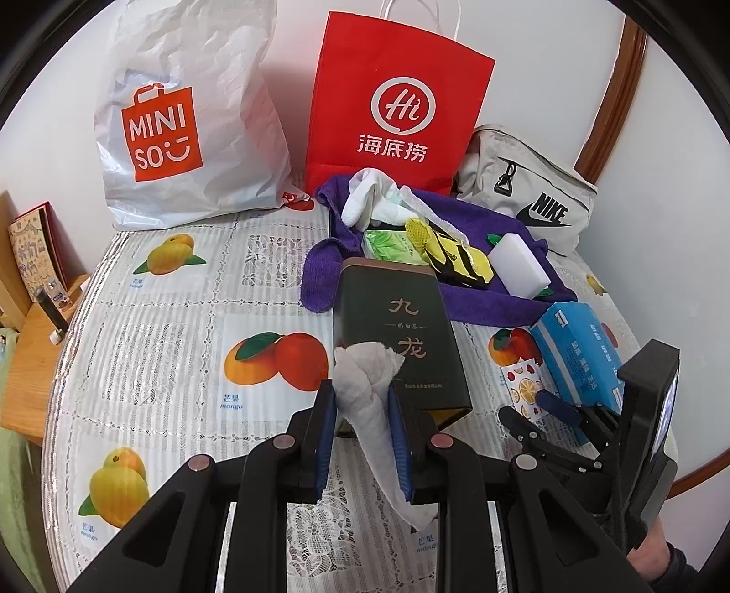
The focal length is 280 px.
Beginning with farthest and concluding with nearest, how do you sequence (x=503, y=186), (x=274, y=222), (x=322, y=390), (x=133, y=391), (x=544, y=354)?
(x=503, y=186), (x=274, y=222), (x=544, y=354), (x=133, y=391), (x=322, y=390)

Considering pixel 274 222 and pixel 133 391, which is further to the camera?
pixel 274 222

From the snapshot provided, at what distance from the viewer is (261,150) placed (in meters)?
0.253

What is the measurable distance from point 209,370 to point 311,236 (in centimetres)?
19.5

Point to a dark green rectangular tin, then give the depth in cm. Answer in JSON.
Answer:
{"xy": [397, 338], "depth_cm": 17.1}

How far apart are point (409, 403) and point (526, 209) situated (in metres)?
0.464

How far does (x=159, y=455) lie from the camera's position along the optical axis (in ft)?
0.467

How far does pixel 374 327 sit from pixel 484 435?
5.47 inches

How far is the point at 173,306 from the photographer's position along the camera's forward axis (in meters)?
0.218

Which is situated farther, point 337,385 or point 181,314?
point 181,314

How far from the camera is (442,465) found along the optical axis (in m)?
0.070

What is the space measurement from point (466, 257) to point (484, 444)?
20.3 cm

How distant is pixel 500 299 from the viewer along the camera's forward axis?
26.4 cm

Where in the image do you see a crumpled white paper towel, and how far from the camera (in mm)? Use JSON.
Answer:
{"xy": [370, 392], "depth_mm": 116}

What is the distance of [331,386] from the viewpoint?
0.116 metres

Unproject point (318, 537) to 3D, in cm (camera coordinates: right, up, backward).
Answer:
(-2.7, -14.2, -13.7)

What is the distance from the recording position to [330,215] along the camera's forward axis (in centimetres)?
29.0

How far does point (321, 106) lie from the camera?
0.273 metres

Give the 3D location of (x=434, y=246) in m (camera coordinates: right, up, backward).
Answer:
(0.071, 0.068, -0.256)
